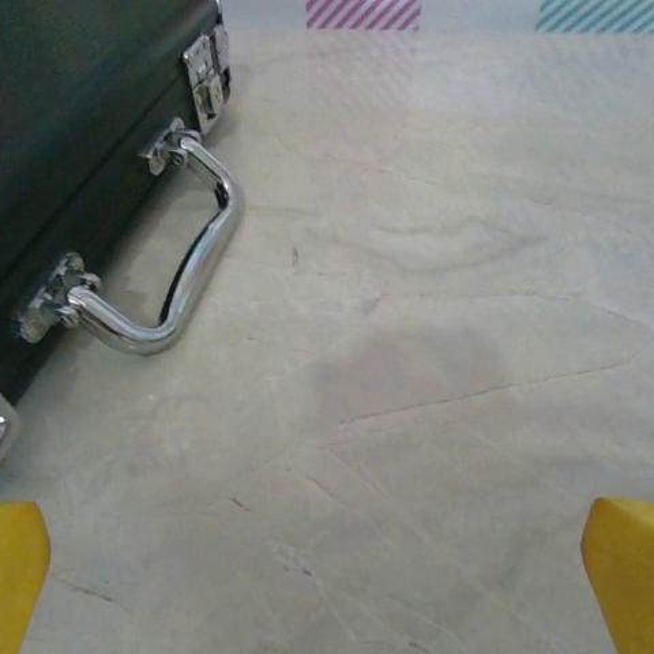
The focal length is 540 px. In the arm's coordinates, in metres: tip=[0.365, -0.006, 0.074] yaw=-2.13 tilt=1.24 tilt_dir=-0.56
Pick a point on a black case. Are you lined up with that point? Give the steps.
Black case: at (23, 105)
Spot straight below the gripper: (314, 625)
Offset right in the image ≈ -0.100 m
Offset up in the image ≈ 0.145 m
Image right, in the arm's axes = (cos(yaw), sin(yaw)) = (cos(-2.13), sin(-2.13)) = (-0.531, -0.848)
Image up, in the arm's axes = (-sin(yaw), cos(yaw)) = (0.848, -0.531)
Move = offset right · image right + offset up · image up = -0.100 · (-0.531, -0.848) + 0.145 · (0.848, -0.531) = (0.176, 0.008) m
Goal = tip + move = (0.365, -0.006) + (0.176, 0.008) = (0.541, 0.002) m
Distance to move = √(0.176² + 0.008²) = 0.176 m
Lined up (within 0.02 m)? 0.176 ≥ 0.02, so no
